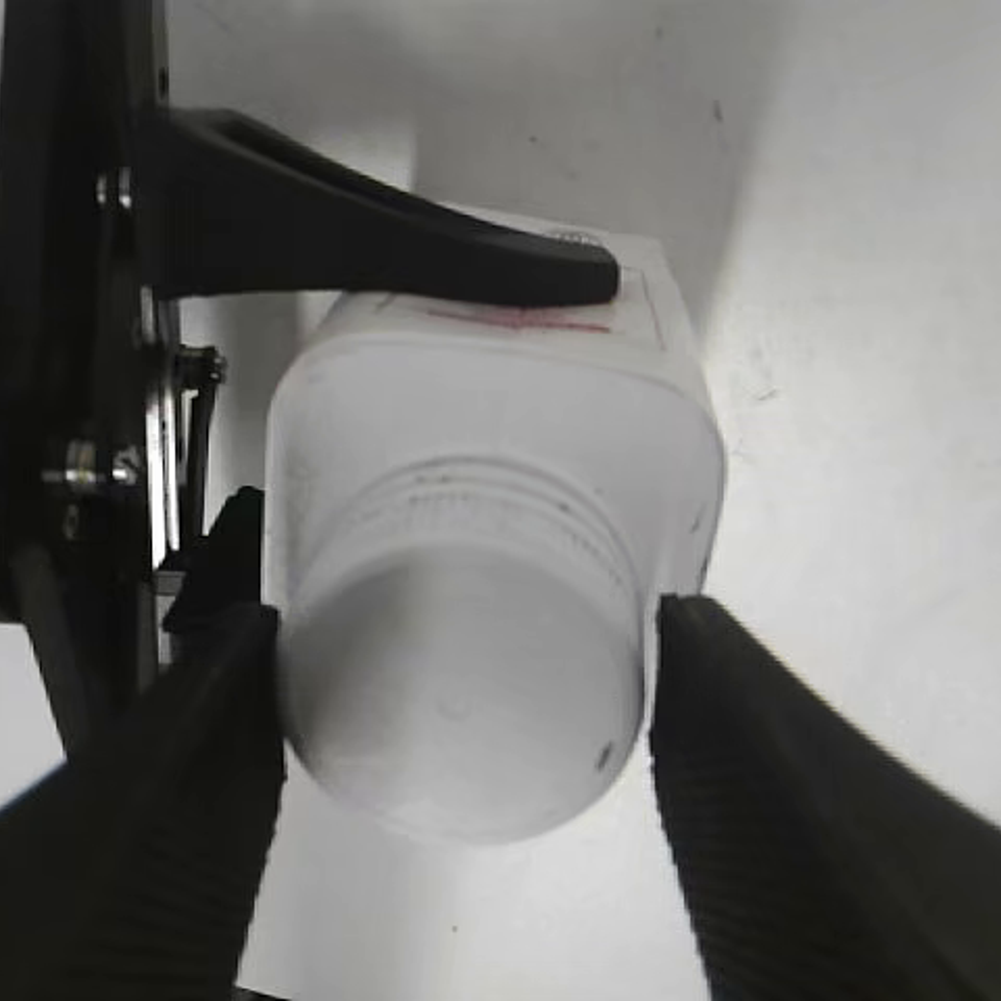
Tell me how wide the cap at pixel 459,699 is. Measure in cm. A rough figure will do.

4 centimetres

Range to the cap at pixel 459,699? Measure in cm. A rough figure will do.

11 centimetres

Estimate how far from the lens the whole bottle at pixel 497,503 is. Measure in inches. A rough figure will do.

4 inches

